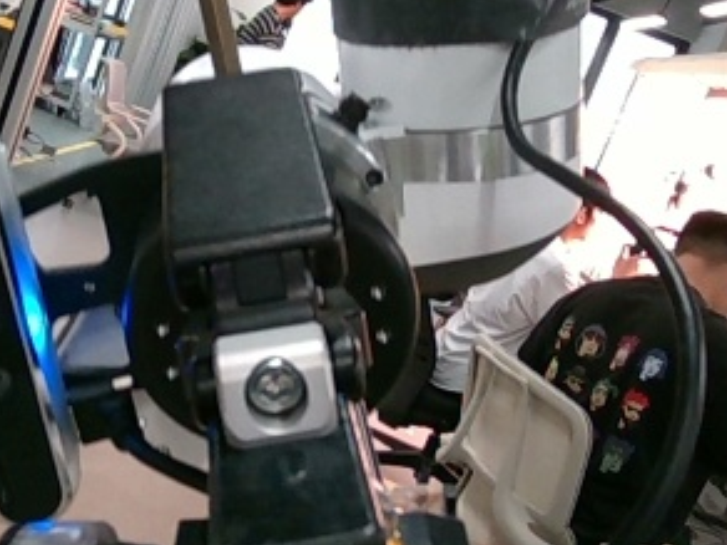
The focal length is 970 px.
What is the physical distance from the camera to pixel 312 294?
16.1cm

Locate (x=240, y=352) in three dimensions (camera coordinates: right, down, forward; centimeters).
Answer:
(-1.8, 1.2, 14.1)

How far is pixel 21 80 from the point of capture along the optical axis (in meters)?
1.192

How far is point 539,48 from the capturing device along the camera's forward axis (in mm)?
396

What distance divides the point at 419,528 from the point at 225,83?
0.122 metres

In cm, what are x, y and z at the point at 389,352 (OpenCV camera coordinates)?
(0.6, 2.1, 25.4)

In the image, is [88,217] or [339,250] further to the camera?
[88,217]

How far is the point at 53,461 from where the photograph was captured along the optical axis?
0.240 meters

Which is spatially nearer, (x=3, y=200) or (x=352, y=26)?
(x=3, y=200)

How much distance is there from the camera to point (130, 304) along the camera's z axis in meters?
0.252

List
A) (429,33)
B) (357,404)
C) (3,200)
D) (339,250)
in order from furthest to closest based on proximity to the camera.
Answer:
(429,33) > (3,200) > (339,250) > (357,404)

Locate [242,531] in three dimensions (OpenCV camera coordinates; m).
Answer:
(-0.015, 0.032, 0.119)

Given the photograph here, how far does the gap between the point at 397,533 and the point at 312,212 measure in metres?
0.065

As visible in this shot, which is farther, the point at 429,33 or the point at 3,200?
the point at 429,33

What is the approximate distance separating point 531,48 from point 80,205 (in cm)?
20.8

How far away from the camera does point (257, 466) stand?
12.9 cm

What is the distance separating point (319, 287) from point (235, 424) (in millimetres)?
46

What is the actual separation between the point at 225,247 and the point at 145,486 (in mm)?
1053

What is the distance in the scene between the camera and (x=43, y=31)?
1.182 metres

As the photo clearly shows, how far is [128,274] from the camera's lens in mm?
258

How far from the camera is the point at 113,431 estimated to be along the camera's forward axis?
270 millimetres

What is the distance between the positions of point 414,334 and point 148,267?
2.82 inches

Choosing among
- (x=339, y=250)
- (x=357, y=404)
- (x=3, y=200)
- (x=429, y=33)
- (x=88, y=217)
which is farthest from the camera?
(x=429, y=33)
